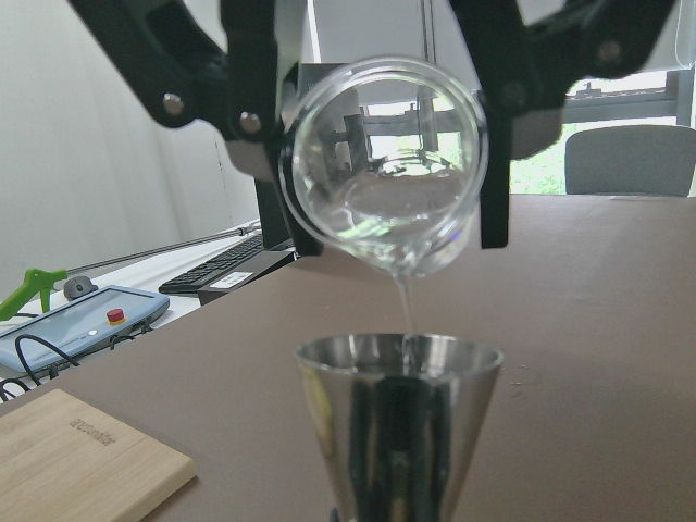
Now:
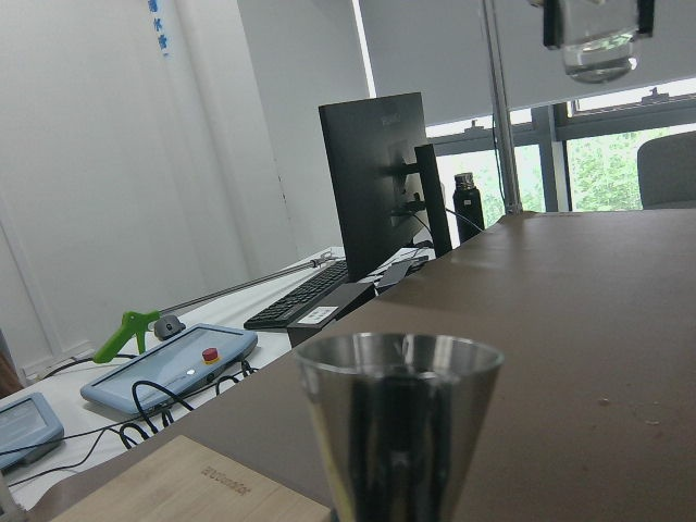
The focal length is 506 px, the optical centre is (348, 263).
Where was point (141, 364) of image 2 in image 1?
[43, 324]
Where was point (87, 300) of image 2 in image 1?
[3, 260]
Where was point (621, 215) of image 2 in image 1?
[535, 198]
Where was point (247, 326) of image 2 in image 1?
[161, 290]
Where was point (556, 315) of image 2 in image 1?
[453, 286]
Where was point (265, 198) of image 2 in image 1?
[201, 164]
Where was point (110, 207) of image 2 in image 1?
[32, 163]
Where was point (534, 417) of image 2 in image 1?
hidden
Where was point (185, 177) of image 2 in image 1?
[117, 137]
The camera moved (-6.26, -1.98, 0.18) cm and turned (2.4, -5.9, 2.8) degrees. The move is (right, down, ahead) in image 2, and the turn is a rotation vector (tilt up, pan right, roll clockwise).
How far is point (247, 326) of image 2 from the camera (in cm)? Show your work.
Same point in image 1: (161, 290)
Lens distortion: small
Without the rotation = (161, 290) rotated by (-2.4, 5.9, -2.8) degrees = (220, 318)
Parallax in x = 220 - 247 = -27 px
Pixels from centre = 220 - 348 = -128 px
Depth = (focal length × move right - pixels from centre × move ahead) / parallax = (506 × (-6.26) - (-128) × 0.18) / (-27) = (-3167.56 - (-23.04)) / (-27) = -3144.52 / (-27) = 116.5 cm
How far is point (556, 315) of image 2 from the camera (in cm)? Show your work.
Same point in image 1: (453, 286)
Lens distortion: small
Without the rotation = (453, 286) rotated by (-2.4, 5.9, -2.8) degrees = (511, 302)
Parallax in x = 511 - 556 = -45 px
Pixels from centre = 511 - 348 = 163 px
Depth = (focal length × move right - pixels from centre × move ahead) / parallax = (506 × (-6.26) - 163 × 0.18) / (-45) = (-3167.56 - 29.34) / (-45) = -3196.9 / (-45) = 71.0 cm
